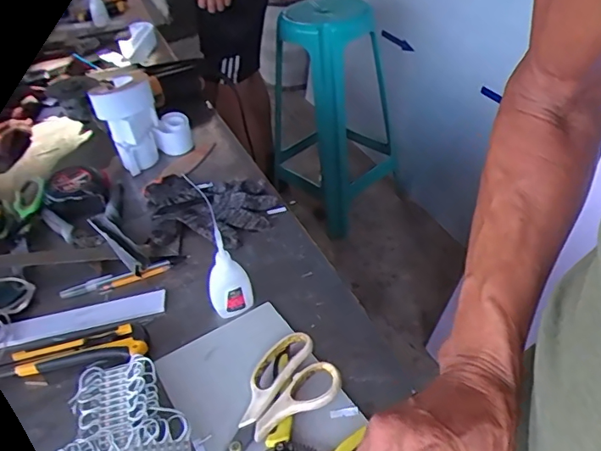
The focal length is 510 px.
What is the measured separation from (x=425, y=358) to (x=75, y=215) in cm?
99.5

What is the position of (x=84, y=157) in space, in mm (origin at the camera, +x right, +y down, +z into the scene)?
(-378, -119, 899)

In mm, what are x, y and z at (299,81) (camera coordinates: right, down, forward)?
(-4, -718, 2569)

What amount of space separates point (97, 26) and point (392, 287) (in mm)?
1071

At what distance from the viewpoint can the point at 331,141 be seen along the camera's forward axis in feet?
5.498

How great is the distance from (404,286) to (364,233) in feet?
0.974

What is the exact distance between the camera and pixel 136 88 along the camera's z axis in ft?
2.547

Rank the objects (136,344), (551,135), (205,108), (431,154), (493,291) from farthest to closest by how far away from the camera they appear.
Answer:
(431,154), (205,108), (136,344), (551,135), (493,291)

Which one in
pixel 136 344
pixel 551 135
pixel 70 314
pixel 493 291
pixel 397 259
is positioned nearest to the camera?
pixel 493 291

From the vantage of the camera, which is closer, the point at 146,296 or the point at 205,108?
the point at 146,296

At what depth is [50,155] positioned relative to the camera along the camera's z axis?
0.865 m

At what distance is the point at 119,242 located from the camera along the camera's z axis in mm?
629

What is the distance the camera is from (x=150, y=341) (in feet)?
1.762

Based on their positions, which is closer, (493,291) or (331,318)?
(493,291)

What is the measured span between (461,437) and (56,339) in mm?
455

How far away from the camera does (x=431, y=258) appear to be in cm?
164.3

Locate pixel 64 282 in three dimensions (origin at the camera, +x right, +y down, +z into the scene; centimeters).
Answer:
(-29.5, 7.2, 64.3)

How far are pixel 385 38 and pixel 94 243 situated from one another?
1.455 m

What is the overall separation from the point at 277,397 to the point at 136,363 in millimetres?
145

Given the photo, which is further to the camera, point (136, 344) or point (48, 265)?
point (48, 265)

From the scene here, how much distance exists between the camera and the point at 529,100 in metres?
0.378

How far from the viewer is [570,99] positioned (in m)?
0.361

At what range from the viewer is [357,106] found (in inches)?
66.25
